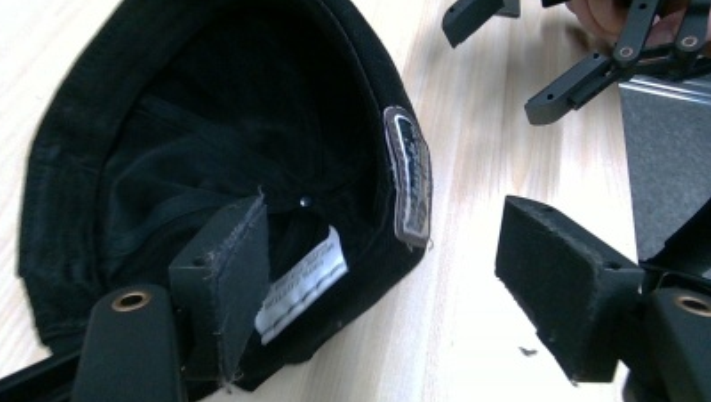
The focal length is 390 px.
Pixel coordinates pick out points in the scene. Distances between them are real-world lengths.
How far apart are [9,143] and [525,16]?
14.92 inches

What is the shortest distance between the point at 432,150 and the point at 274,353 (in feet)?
0.505

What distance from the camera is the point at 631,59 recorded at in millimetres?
175

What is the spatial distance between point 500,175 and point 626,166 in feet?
0.271

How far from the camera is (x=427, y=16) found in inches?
12.05

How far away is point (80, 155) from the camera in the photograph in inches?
7.88

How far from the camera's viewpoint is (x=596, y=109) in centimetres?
26.5

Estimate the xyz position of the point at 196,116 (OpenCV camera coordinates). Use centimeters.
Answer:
(-9.0, -4.8, 21.7)

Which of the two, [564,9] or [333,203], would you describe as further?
[564,9]

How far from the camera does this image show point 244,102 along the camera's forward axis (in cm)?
21.5

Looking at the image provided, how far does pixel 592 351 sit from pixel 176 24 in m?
0.210

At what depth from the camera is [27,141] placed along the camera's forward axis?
0.240 metres

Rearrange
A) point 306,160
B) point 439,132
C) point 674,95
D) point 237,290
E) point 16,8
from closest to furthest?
point 237,290 → point 306,160 → point 439,132 → point 16,8 → point 674,95

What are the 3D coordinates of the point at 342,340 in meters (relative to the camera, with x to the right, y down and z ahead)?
(-0.007, 0.068, 0.189)

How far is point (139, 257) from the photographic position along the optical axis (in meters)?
0.198

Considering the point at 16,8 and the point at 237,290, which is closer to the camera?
the point at 237,290

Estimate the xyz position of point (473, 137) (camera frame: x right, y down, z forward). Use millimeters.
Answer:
(76, -41, 250)

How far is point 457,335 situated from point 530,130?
144 mm

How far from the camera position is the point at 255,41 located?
19.9cm

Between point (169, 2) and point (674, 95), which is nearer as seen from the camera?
point (169, 2)

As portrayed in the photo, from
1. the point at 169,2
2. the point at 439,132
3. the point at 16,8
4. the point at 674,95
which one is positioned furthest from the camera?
the point at 674,95

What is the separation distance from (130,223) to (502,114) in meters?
0.236

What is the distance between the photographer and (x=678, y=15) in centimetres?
19.1
